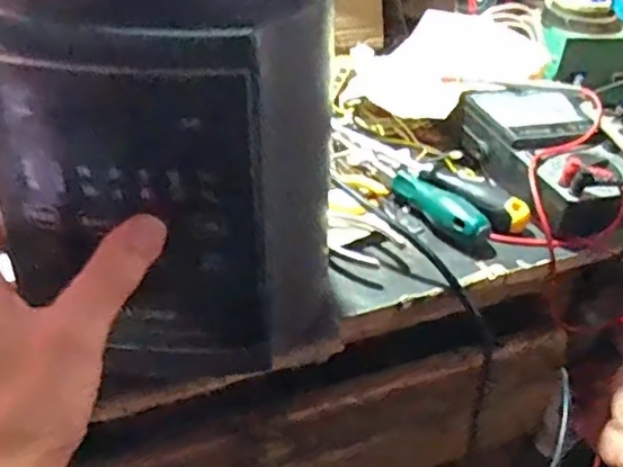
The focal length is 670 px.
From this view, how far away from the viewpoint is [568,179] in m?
0.494

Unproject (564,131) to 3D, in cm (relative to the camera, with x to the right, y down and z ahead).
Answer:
(21.5, -8.6, 55.5)

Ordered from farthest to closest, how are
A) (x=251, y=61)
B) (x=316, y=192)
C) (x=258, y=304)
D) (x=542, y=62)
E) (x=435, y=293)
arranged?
(x=542, y=62) → (x=435, y=293) → (x=316, y=192) → (x=258, y=304) → (x=251, y=61)

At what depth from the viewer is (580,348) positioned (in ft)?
1.917

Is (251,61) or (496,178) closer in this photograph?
(251,61)

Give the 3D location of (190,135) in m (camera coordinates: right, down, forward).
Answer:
(-0.050, -0.040, 0.287)

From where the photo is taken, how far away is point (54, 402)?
28.2 cm

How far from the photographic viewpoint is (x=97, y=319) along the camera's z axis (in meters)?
0.297

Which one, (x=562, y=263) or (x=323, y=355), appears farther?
(x=562, y=263)

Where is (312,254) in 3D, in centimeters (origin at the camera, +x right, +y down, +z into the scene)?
(0.1, 1.3, 40.5)

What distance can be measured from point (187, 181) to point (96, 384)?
9.8 centimetres

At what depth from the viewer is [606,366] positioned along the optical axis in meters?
0.574

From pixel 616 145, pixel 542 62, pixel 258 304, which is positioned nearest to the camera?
pixel 258 304

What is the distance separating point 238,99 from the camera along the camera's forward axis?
28.3cm

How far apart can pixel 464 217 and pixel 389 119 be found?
16.1 cm

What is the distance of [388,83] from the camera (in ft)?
2.114

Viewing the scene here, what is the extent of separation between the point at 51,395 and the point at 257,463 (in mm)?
218

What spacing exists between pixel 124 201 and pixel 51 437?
4.12 inches

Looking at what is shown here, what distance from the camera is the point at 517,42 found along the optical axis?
2.097 ft

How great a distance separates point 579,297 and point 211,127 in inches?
16.95

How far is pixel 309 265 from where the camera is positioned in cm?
40.0

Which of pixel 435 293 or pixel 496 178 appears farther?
pixel 496 178

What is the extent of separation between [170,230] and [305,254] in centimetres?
10.1
